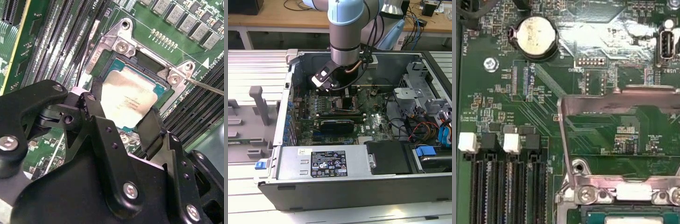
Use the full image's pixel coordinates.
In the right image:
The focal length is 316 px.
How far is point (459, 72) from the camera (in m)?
0.16
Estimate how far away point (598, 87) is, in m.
0.16
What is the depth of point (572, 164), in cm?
16.1
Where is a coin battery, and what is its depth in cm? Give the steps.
Location: (537, 36)
Opposite edges: (522, 20), (549, 58)
Span in the image = √((549 − 522)² + (58 − 20)²) = 47 px
Physical span ≈ 2.3 cm
Depth = focal length × physical span ÷ span in the image = 316 × 2.3 ÷ 47 = 15.5 cm
